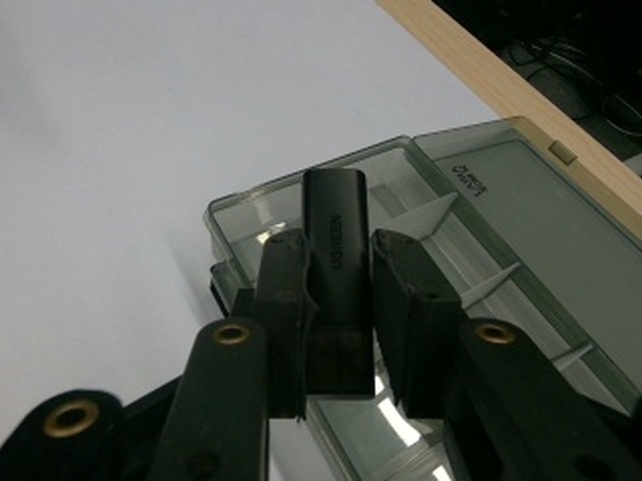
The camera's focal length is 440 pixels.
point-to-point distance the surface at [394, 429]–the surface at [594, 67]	1829 mm
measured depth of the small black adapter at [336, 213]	94 mm
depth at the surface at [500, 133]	321 mm
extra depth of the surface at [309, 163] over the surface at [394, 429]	89 mm
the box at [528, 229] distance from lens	280 mm
